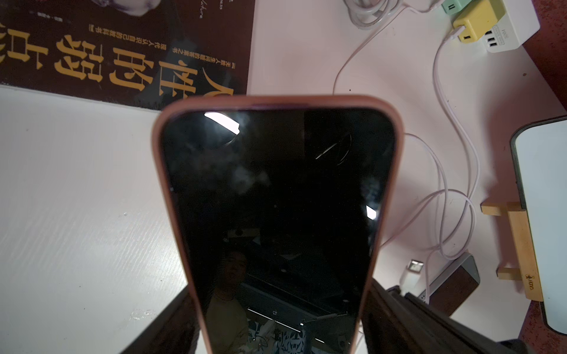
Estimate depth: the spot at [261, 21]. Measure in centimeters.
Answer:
Somewhere near 22.2cm.
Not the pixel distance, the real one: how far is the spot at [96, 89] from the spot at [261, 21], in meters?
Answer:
They're about 0.173m apart.
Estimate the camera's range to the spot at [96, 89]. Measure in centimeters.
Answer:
Somewhere near 17.0cm.
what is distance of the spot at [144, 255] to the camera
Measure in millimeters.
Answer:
Approximately 206mm.
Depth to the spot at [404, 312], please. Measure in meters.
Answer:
Approximately 0.070m.
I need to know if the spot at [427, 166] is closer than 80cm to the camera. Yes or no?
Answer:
yes
